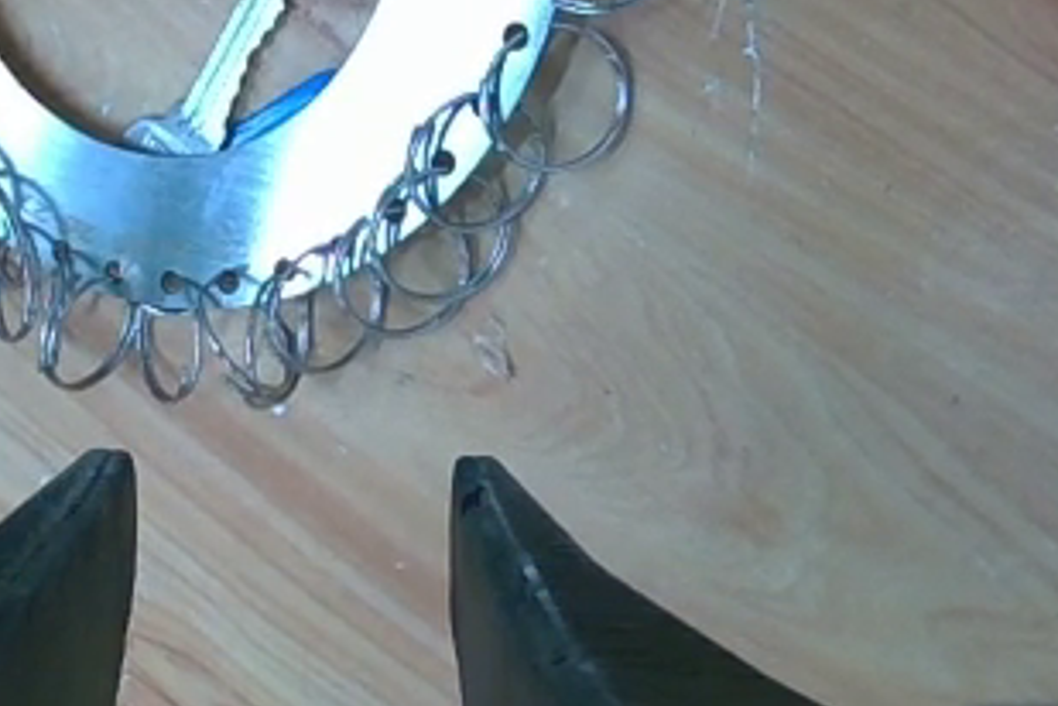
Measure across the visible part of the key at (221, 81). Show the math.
Actual span ≈ 3.5 cm
Opposite edges: (164, 154), (286, 1)
Span in pixels = sqrt((286 - 164)^2 + (154 - 1)^2) = 196 px
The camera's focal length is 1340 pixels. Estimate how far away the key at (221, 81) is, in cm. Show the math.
Distance = focal length * actual span / span in pixels = 1340 * 3.5 / 196 = 23.9 cm
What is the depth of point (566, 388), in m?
0.222
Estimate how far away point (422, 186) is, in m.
0.214
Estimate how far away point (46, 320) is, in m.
0.256
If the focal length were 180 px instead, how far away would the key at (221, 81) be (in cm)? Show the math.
Distance = focal length * actual span / span in pixels = 180 * 3.5 / 196 = 3.2 cm
